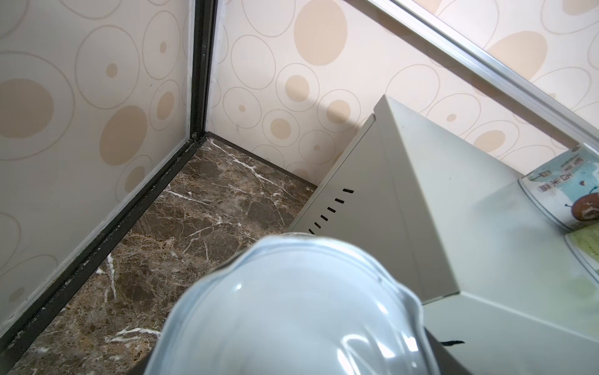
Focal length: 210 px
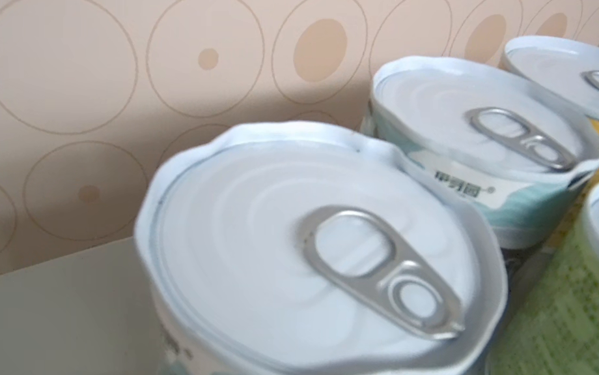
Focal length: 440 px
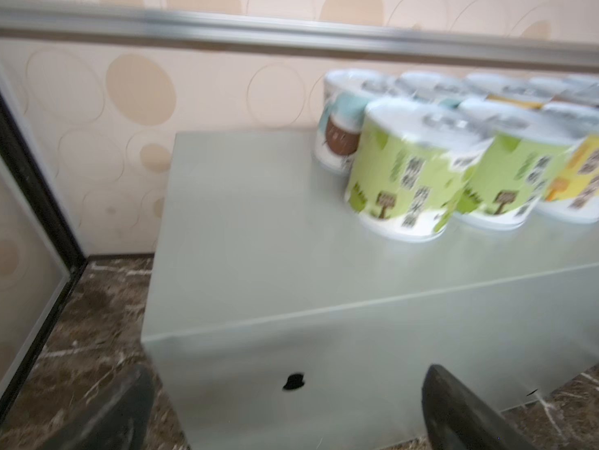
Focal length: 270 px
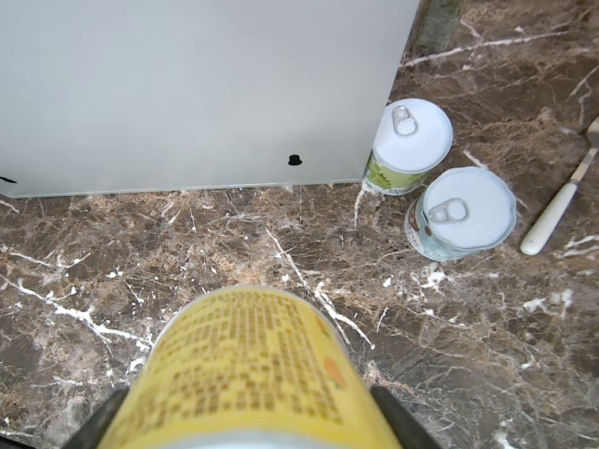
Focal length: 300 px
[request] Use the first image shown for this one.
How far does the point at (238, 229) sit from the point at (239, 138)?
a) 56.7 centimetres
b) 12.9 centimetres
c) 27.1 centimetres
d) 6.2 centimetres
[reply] c)
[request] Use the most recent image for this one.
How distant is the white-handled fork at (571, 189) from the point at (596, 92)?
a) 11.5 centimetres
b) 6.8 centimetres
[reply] a)
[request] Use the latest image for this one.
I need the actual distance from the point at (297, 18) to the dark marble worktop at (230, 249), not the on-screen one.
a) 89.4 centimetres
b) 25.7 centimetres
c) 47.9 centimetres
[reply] b)
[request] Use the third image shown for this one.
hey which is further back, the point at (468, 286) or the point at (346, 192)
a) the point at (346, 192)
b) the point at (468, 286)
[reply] a)
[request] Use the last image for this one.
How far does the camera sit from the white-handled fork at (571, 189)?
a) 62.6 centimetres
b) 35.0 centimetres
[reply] b)
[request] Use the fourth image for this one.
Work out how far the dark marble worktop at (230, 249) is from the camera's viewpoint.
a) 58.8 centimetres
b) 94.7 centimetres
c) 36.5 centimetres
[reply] c)
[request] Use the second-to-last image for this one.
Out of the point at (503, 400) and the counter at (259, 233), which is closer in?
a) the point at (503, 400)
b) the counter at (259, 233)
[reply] b)
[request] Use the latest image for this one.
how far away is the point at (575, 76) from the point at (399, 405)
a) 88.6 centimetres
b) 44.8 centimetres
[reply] b)
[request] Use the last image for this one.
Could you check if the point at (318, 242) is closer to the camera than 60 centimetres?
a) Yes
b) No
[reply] a)
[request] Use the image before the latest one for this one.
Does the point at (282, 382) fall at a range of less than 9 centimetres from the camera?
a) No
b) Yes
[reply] a)
